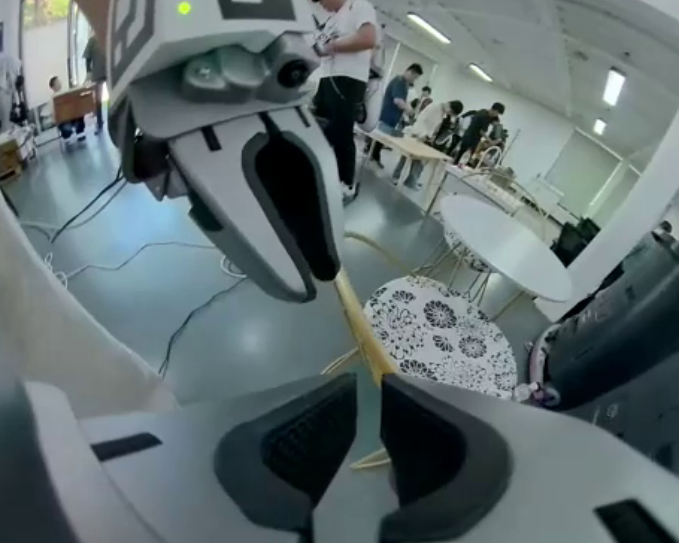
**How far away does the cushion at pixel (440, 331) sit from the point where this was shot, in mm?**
Looks like 528 mm.

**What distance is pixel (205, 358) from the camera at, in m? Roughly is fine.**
Maybe 0.81 m.

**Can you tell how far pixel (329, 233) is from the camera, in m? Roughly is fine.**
0.14 m, roughly.

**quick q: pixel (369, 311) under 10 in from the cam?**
No.

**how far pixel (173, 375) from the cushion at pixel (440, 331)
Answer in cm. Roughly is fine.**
roughly 95 cm

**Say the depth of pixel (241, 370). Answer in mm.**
Maybe 816 mm.

